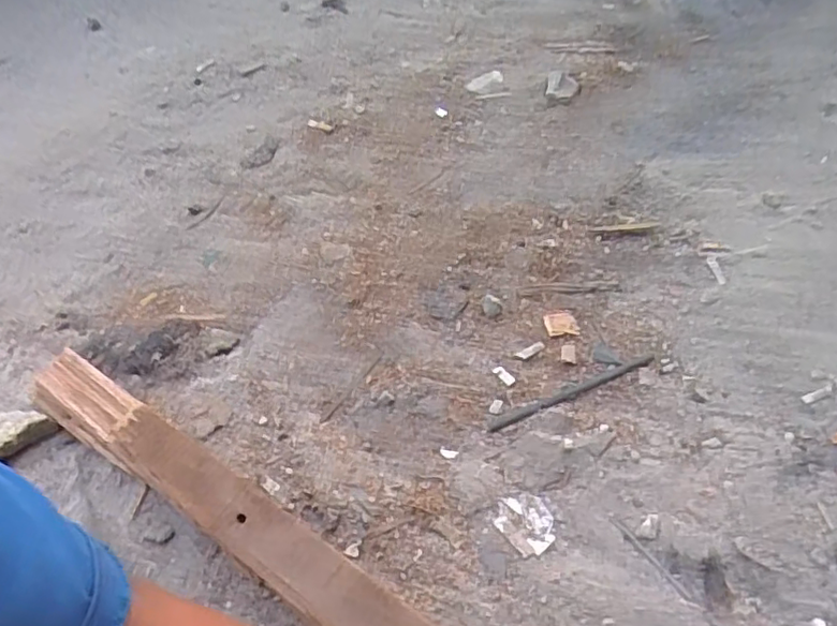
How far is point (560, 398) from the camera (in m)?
0.665
